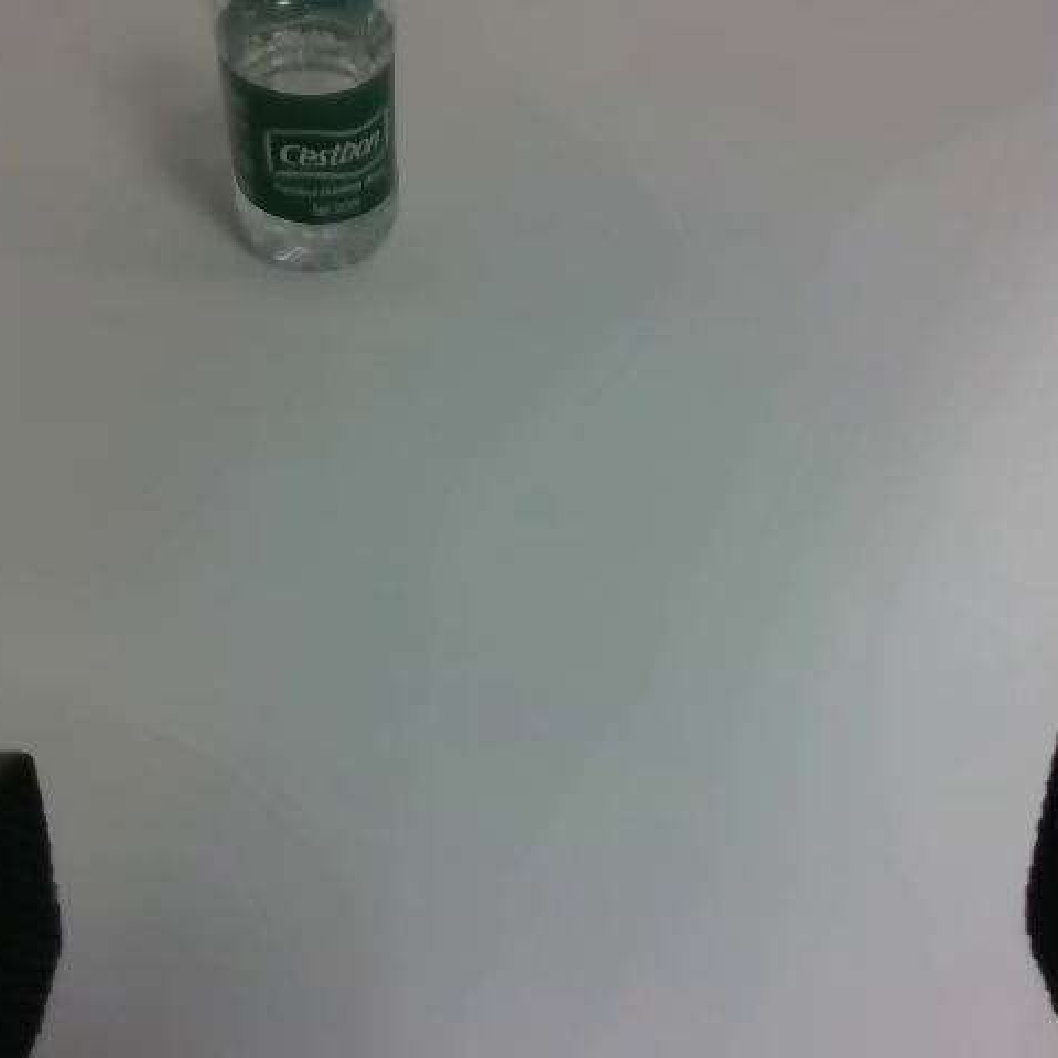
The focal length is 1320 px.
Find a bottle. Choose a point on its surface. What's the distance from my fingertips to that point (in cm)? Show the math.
Where the fingertips would meet: pixel (560, 877), depth ~ 12.0 cm
Bottle: pixel (311, 155), depth ~ 41.5 cm
Ahead = object depth - fingertip depth = 41.5 - 12.0 = 29.5 cm
Right of the fingertips ~ -6.6 cm
Down from the fingertips ~ -14.9 cm
Distance = sqrt(ahead**2 + right**2 + down**2) = sqrt(29.5**2 + (-6.6)**2 + (-14.9)**2) = 33.7 cm
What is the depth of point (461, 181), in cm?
49.4
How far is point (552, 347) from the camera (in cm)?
44.7
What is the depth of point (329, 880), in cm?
32.6
